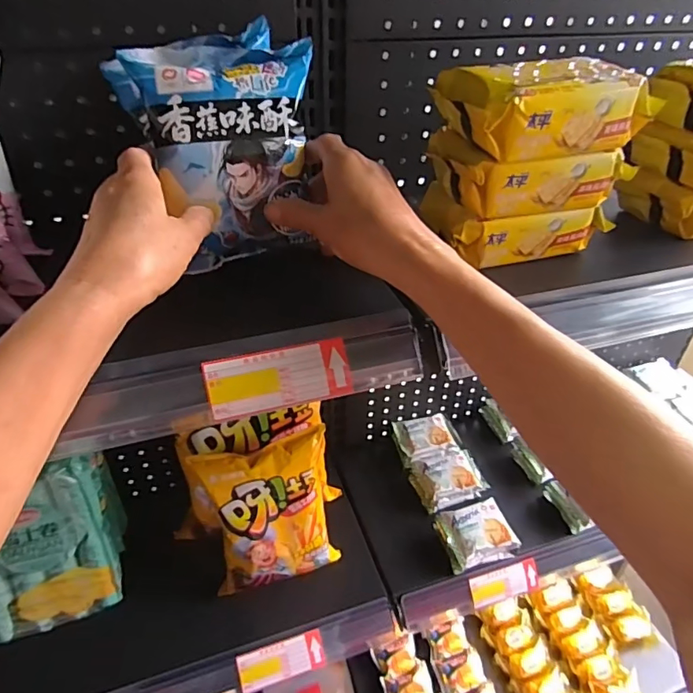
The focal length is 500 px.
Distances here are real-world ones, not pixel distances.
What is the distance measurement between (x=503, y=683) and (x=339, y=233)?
1.05 metres

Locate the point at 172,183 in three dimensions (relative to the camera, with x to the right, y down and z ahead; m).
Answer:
(-0.129, -0.121, 0.371)

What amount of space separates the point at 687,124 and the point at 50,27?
1.715 ft

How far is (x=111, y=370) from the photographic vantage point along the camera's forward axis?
0.30m

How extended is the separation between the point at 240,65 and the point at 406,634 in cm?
109.1

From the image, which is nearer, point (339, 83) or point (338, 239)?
point (338, 239)

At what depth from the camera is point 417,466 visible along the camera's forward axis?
0.71 m

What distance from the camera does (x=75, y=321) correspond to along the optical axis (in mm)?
252

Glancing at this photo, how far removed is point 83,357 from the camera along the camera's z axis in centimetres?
26.2

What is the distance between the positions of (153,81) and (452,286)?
253mm

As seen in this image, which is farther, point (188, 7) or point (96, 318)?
point (188, 7)

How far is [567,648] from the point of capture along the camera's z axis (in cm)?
102.6

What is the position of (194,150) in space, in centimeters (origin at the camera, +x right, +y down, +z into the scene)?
(-11.0, -14.2, 36.2)

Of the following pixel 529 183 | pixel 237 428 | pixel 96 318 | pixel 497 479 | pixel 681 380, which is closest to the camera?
pixel 96 318

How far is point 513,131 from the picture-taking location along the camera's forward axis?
33.9 centimetres

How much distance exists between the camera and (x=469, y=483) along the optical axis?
2.230 ft

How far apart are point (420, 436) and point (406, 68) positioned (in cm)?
48.7

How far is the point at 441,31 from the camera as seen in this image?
0.48 m

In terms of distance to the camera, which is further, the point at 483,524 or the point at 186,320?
the point at 483,524

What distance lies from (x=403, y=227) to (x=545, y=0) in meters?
0.34

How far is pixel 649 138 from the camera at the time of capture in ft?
1.49

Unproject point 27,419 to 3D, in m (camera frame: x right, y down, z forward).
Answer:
(-0.154, 0.035, 0.242)

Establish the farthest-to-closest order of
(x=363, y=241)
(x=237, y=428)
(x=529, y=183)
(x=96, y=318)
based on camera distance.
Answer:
(x=237, y=428), (x=529, y=183), (x=363, y=241), (x=96, y=318)
